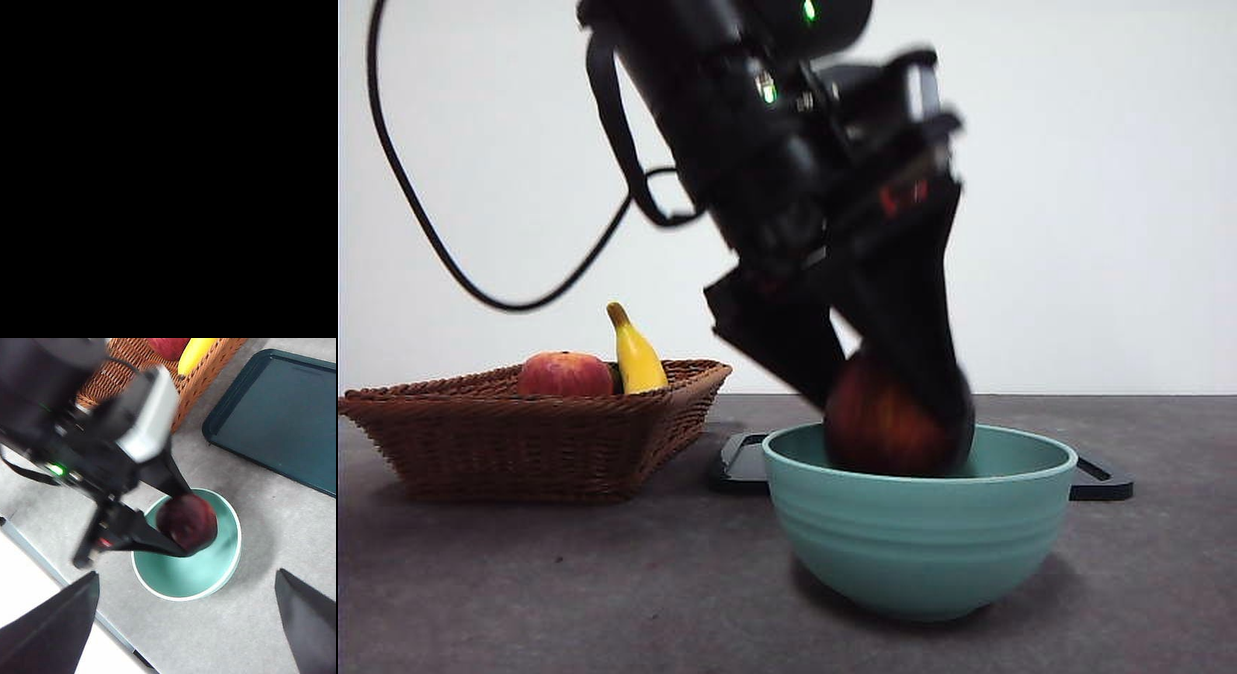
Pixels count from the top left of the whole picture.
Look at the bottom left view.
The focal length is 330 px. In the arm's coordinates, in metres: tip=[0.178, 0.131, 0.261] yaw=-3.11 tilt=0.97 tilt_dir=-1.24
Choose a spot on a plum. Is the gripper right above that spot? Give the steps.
Plum: pixel (188, 522)
Going straight down, the gripper lands at: (287, 654)
Error right in the picture ≈ -0.049 m
Error up in the picture ≈ 0.088 m
Picture right, in the arm's axes = (cos(yaw), sin(yaw)) = (cos(-3.11), sin(-3.11)) = (-1.000, -0.032)
Picture up, in the arm's axes = (-sin(yaw), cos(yaw)) = (0.032, -1.000)
Move = error right × picture right + error up × picture up = -0.049 × (-1.000, -0.032) + 0.088 × (0.032, -1.000) = (0.052, -0.086) m
New position = tip + move = (0.178, 0.131) + (0.052, -0.086) = (0.230, 0.045) m
Distance to move = √(0.052² + (-0.086)²) = 0.100 m
Lined up (within 0.02 m)? 0.100 ≥ 0.02, so no
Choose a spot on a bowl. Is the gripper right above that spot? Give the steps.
Bowl: pixel (188, 572)
Going straight down, the gripper lands at: (287, 654)
Error right in the picture ≈ -0.095 m
Error up in the picture ≈ 0.087 m
Picture right, in the arm's axes = (cos(yaw), sin(yaw)) = (cos(-3.11), sin(-3.11)) = (-1.000, -0.032)
Picture up, in the arm's axes = (-sin(yaw), cos(yaw)) = (0.032, -1.000)
Move = error right × picture right + error up × picture up = -0.095 × (-1.000, -0.032) + 0.087 × (0.032, -1.000) = (0.098, -0.084) m
New position = tip + move = (0.178, 0.131) + (0.098, -0.084) = (0.276, 0.047) m
Distance to move = √(0.098² + (-0.084)²) = 0.129 m
Lined up (within 0.02 m)? 0.129 ≥ 0.02, so no
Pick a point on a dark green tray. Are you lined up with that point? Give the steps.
Dark green tray: pixel (315, 427)
Going straight down, the gripper lands at: (287, 654)
Error right in the picture ≈ 0.070 m
Error up in the picture ≈ 0.244 m
Picture right, in the arm's axes = (cos(yaw), sin(yaw)) = (cos(-3.11), sin(-3.11)) = (-1.000, -0.032)
Picture up, in the arm's axes = (-sin(yaw), cos(yaw)) = (0.032, -1.000)
Move = error right × picture right + error up × picture up = 0.070 × (-1.000, -0.032) + 0.244 × (0.032, -1.000) = (-0.062, -0.246) m
New position = tip + move = (0.178, 0.131) + (-0.062, -0.246) = (0.116, -0.115) m
Distance to move = √((-0.062)² + (-0.246)²) = 0.254 m
Lined up (within 0.02 m)? 0.254 ≥ 0.02, so no
